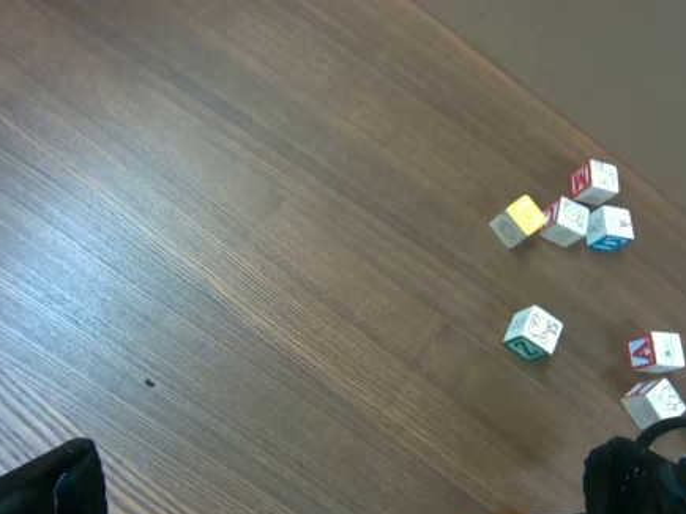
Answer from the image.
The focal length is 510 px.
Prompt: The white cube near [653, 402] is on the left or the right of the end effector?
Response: right

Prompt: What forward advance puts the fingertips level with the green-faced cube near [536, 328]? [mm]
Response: 278

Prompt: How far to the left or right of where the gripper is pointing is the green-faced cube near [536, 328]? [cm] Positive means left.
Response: -14.5

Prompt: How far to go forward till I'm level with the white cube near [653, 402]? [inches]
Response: 10.2

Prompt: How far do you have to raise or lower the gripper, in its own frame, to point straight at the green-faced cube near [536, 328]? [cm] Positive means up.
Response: -13.7

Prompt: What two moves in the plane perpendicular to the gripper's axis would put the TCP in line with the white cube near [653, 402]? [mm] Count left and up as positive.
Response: [-244, -195]

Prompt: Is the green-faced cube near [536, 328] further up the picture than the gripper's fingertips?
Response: yes

